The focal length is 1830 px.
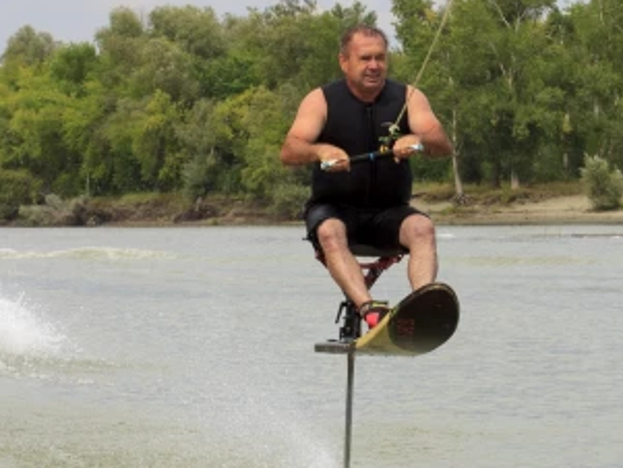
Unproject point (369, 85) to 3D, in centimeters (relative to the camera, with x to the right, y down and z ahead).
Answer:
(34, -86, 1062)

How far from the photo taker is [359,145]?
10.7m

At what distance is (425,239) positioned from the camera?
10654 millimetres

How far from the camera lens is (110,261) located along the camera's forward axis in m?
56.7

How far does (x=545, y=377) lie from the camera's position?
19.3 metres

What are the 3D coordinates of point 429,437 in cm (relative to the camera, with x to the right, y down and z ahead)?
(96, 166, 1488)

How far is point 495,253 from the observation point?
57.8 metres

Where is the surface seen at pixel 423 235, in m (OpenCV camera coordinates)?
(0.65, 0.01, 10.65)

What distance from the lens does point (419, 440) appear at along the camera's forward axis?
14.8 meters

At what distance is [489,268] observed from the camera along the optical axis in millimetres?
47804

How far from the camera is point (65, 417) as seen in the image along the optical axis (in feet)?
53.8

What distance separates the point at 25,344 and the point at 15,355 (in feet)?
4.44

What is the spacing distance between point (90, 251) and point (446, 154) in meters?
54.8

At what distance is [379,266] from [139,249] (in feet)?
189

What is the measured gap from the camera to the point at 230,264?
177ft

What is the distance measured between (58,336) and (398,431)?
37.1 feet
